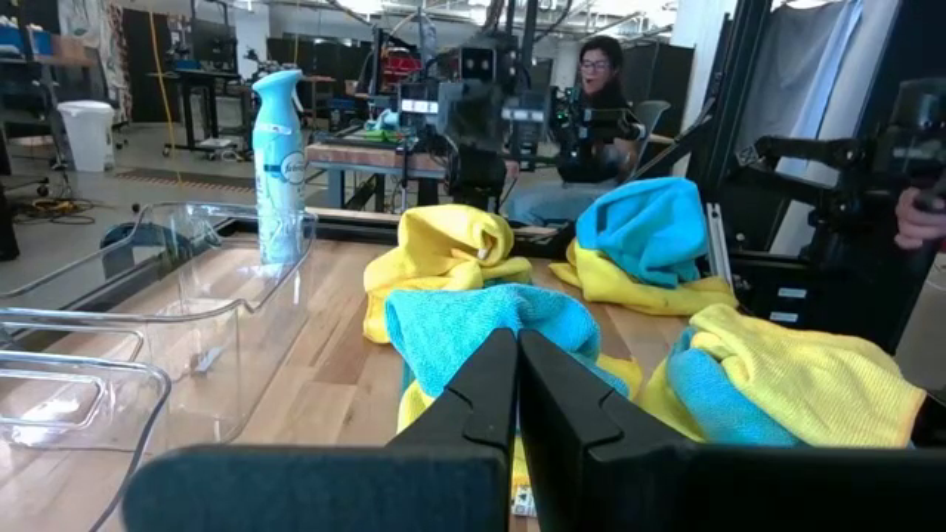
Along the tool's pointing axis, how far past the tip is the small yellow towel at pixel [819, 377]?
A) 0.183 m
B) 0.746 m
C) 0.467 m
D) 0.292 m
A)
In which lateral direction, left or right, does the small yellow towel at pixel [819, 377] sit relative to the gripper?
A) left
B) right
B)
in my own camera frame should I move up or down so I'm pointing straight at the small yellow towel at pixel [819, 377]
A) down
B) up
A)
